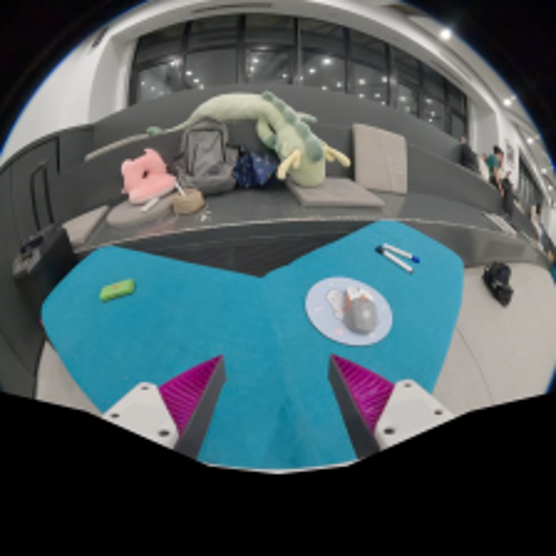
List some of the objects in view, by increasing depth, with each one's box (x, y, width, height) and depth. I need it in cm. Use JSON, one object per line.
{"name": "gray computer mouse", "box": [345, 288, 32, 47], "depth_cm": 39.4}
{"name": "green eraser", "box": [99, 278, 35, 22], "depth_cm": 44.6}
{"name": "light blue round plate", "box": [305, 278, 87, 67], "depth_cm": 45.5}
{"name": "gray seat cushion", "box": [107, 196, 67, 32], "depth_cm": 82.4}
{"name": "green dragon plush toy", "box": [146, 92, 204, 94], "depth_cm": 93.2}
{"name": "gray backpack", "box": [174, 117, 64, 79], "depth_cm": 95.5}
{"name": "pink neck pillow", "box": [122, 149, 54, 55], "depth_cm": 96.6}
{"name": "gray seat cushion", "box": [285, 179, 100, 29], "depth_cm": 104.3}
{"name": "dark blue bag", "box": [233, 149, 47, 40], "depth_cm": 105.8}
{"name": "gray seat cushion", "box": [352, 124, 55, 70], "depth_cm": 118.5}

